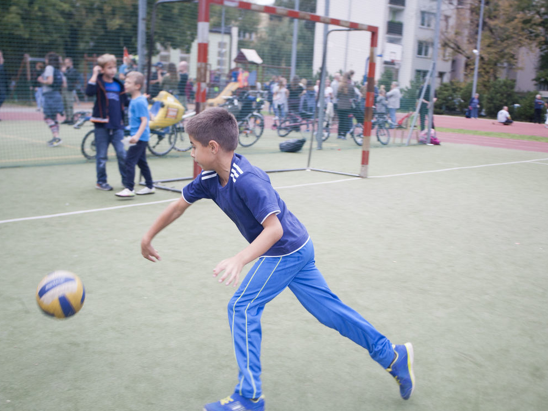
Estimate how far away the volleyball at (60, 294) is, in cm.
344.7
